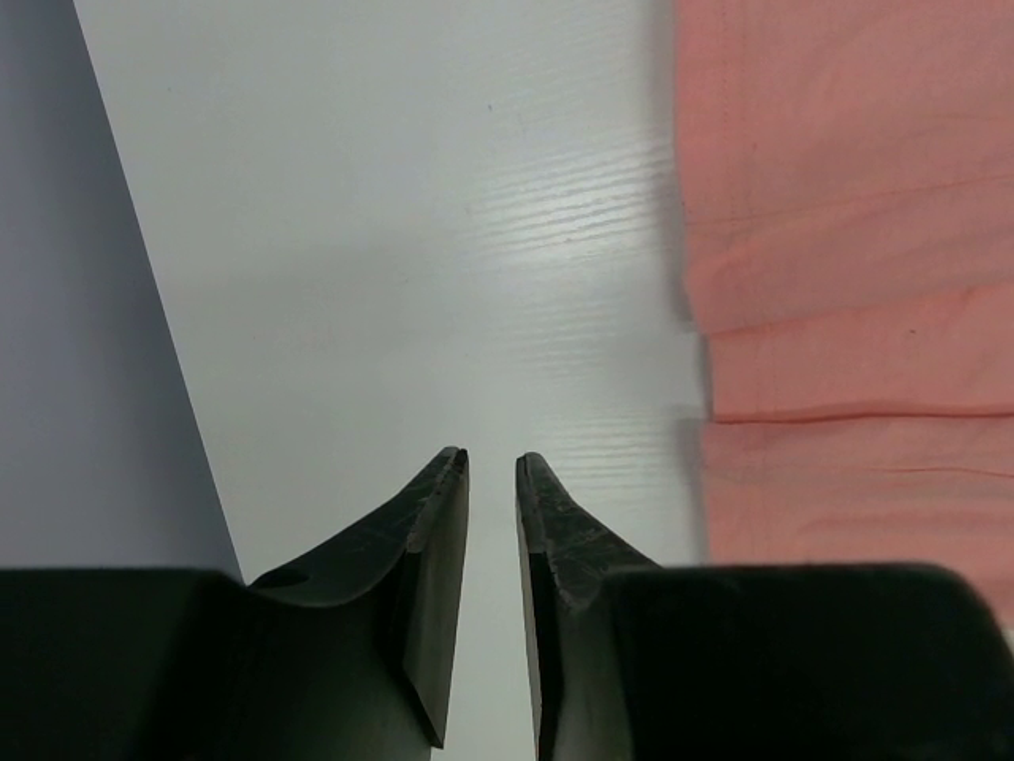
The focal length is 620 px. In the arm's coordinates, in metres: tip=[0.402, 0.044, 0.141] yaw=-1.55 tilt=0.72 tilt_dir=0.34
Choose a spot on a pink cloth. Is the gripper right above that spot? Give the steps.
Pink cloth: pixel (857, 238)
Where the gripper would land: (576, 367)
Offset right in the picture ≈ 0.104 m
Offset up in the picture ≈ 0.053 m
Picture right, in the arm's axes = (cos(yaw), sin(yaw)) = (cos(-1.55), sin(-1.55)) = (0.021, -1.000)
Picture up, in the arm's axes = (-sin(yaw), cos(yaw)) = (1.000, 0.021)
Move = offset right × picture right + offset up × picture up = 0.104 × (0.021, -1.000) + 0.053 × (1.000, 0.021) = (0.055, -0.103) m
New position = tip + move = (0.402, 0.044) + (0.055, -0.103) = (0.457, -0.059) m
Length of the move = √(0.055² + (-0.103)²) = 0.117 m
Lined up (within 0.02 m)? 0.117 ≥ 0.02, so no
